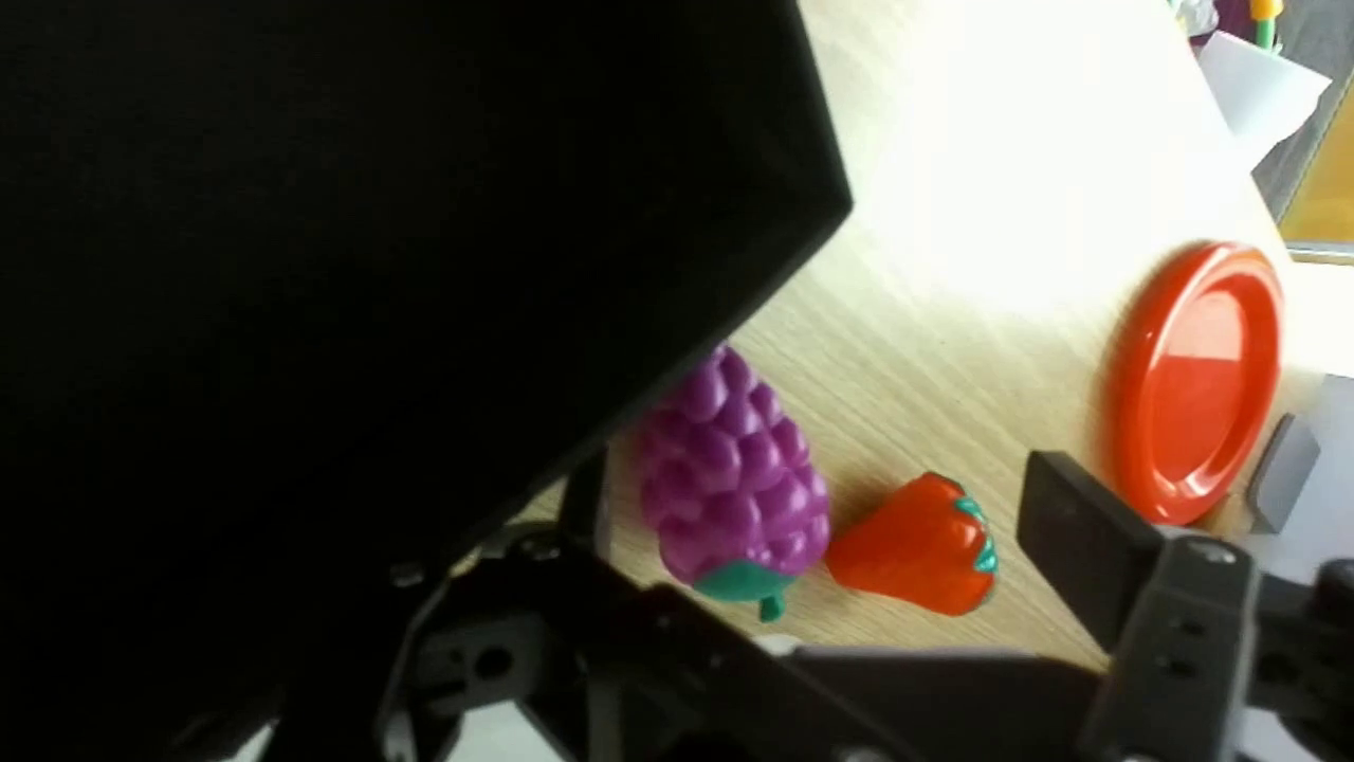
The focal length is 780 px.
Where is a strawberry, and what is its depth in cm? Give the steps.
Pixel: (916, 551)
Edges: (879, 508), (963, 613)
Size in pixels = √((963 - 879)² + (613 - 508)²) = 134 px
Physical size ≈ 4.0 cm
Depth = focal length × physical size / size in pixels = 780 × 4.0 / 134 = 23.3 cm
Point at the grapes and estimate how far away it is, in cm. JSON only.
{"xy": [736, 477], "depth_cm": 18.2}
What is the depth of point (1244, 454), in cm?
39.6
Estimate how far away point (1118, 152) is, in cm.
29.8
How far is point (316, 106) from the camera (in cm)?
15.0
